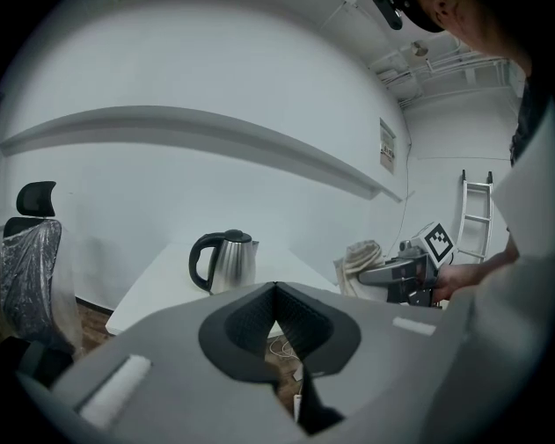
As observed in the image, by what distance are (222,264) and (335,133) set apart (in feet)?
3.190

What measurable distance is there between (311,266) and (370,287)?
0.932m

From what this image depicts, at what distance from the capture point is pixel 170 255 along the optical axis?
0.533 m

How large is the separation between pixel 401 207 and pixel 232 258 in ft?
6.587

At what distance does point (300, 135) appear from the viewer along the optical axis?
2.137 ft

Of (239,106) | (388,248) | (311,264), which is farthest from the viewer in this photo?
(388,248)

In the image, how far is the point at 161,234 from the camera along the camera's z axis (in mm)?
621

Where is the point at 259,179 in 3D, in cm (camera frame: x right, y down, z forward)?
(-10.6, -25.5, 77.3)

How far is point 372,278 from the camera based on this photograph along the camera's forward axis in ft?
0.619

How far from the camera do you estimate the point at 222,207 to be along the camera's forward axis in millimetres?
727

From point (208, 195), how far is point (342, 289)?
739mm

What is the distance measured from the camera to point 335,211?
105.0cm

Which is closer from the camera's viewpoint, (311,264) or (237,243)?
(237,243)

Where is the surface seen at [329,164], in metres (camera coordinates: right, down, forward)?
(0.396, -0.437, 0.927)

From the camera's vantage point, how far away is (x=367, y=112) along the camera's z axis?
84.0 cm

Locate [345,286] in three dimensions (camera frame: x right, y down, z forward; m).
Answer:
(0.128, 0.123, 0.223)

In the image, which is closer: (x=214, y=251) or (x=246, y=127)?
(x=214, y=251)

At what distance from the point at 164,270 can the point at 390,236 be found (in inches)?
82.93

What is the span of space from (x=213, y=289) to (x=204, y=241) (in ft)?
0.519

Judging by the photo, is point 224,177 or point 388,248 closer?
point 224,177

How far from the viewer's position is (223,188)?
0.708m

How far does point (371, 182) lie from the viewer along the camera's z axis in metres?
1.045

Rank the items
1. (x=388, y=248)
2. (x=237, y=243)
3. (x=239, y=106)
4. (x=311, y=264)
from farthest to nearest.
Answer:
1. (x=388, y=248)
2. (x=311, y=264)
3. (x=239, y=106)
4. (x=237, y=243)
